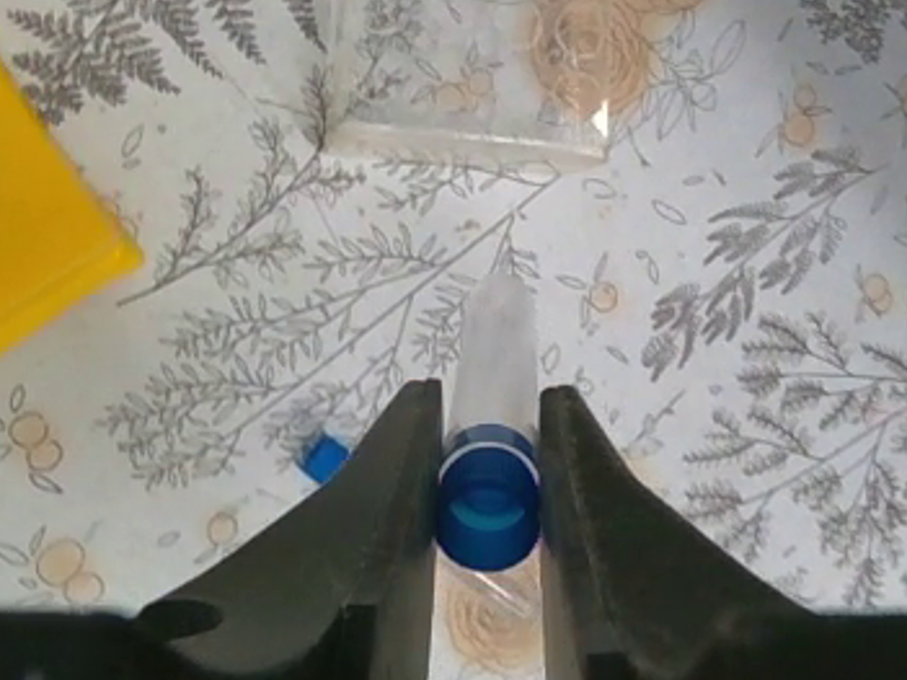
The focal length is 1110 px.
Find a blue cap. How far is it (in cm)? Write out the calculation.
Pixel: (484, 487)
Endpoints: (488, 425), (488, 570)
Size in pixels = 570 - 425 = 145 px
Real size ≈ 1.7 cm
Distance from the camera = focal length * real size / size in pixels = 1110 * 1.7 / 145 = 13.0 cm
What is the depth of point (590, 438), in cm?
12.0
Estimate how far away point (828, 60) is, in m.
0.374
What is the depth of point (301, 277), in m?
0.320
